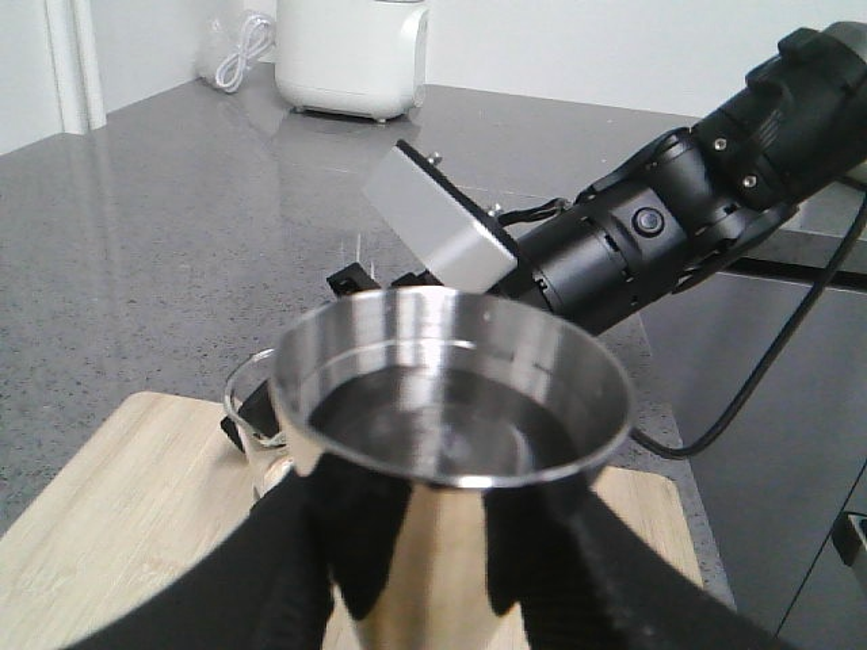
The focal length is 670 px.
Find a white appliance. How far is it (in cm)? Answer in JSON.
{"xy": [350, 54], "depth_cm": 88.5}
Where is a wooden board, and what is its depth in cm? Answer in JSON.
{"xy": [155, 490], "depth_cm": 28.4}
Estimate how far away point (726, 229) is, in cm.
28.4
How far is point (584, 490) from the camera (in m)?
0.081
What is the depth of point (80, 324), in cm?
42.0
